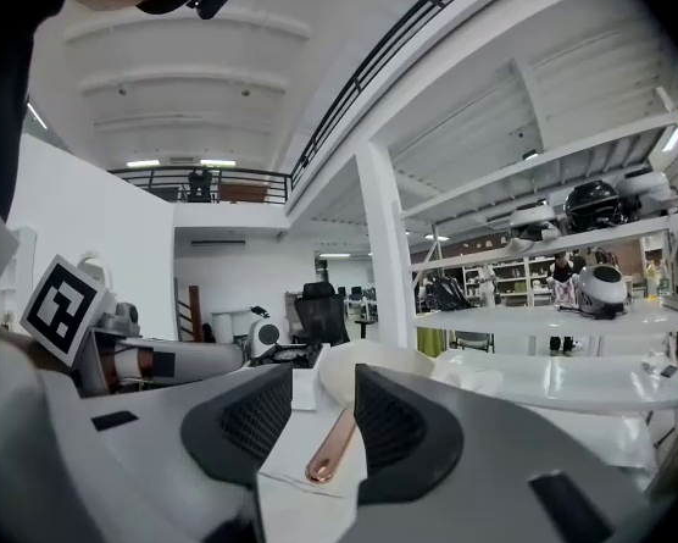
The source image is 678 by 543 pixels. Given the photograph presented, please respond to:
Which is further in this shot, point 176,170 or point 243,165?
point 243,165

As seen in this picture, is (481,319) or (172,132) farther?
(172,132)

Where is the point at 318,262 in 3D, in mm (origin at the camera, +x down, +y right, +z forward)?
(-307, -717, 6557)

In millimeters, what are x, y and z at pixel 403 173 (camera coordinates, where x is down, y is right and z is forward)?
(-1451, 974, 2538)

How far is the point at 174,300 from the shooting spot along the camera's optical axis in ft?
4.70

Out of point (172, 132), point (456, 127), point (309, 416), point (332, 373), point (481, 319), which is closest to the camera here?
point (309, 416)

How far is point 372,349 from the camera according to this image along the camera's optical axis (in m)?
0.60

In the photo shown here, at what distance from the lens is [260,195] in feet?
11.28

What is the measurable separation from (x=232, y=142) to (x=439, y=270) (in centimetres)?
691.9

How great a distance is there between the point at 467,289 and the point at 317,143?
5849 mm

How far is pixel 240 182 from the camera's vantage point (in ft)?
11.46

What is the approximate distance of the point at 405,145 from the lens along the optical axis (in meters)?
1.92

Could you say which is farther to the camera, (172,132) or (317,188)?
(172,132)

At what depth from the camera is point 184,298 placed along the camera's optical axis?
3233mm

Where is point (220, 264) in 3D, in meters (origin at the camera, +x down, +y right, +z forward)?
(-0.182, -2.768, 3.795)

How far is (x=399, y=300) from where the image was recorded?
1388 mm

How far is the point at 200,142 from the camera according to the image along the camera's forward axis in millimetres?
4315

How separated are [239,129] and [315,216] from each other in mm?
4249

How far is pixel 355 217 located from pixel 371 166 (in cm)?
266.6

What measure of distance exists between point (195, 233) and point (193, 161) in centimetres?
379.0

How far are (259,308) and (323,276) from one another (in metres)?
5.08

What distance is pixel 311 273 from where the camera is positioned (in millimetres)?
5154

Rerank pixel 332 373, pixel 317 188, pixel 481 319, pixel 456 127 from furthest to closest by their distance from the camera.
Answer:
1. pixel 317 188
2. pixel 456 127
3. pixel 481 319
4. pixel 332 373
